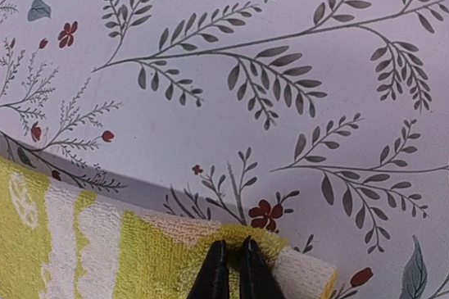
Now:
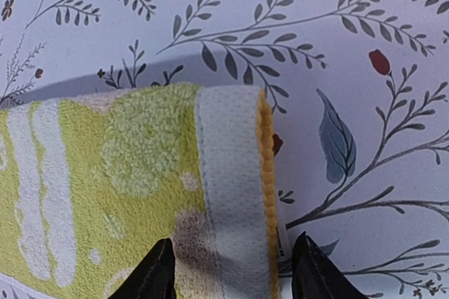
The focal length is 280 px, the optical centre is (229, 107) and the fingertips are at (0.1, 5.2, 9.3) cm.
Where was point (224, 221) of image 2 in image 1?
out of view
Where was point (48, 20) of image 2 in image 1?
[127, 76]
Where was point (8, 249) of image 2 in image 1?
[25, 292]
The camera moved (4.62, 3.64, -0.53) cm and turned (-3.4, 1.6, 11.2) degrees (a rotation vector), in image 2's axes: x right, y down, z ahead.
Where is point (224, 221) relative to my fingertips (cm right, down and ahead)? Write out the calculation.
Match in image 1: out of view, so can't triangulate
Estimated depth: about 8.6 cm
Right of the camera: about -0.2 cm
Down from the camera: about 3.7 cm
Offset = (right, down, depth) - fingertips = (-0.2, 3.7, 8.6) - (0.1, 5.2, 9.3) = (-0.3, -1.5, -0.7) cm
Between the fingers? maybe
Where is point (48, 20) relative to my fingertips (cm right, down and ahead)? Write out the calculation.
Match in image 1: (127, 76)
Lens distortion: too large to triangulate
Estimated depth: about 12.8 cm
Right of the camera: about -10.1 cm
Down from the camera: about -4.8 cm
Offset = (right, down, depth) - fingertips = (-10.1, -4.8, 12.8) - (0.1, 5.2, 9.3) = (-10.2, -10.0, 3.5) cm
Between the fingers? no
